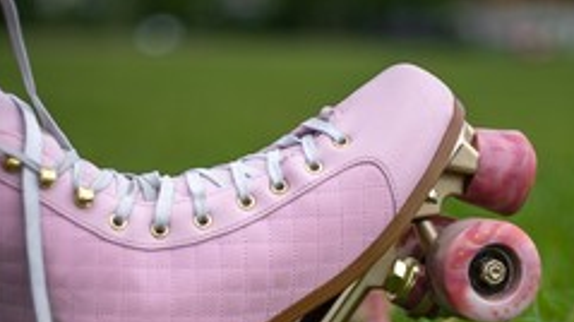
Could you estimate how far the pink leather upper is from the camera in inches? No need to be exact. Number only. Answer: 38
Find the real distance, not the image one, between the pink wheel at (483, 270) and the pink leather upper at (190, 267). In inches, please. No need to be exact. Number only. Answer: 6
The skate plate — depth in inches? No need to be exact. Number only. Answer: 39
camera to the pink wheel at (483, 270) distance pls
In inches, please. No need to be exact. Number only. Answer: 39
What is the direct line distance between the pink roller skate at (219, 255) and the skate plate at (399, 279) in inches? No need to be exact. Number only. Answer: 4
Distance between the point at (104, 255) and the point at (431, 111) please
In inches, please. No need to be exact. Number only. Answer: 7
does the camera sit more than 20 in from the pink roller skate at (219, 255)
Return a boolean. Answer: True
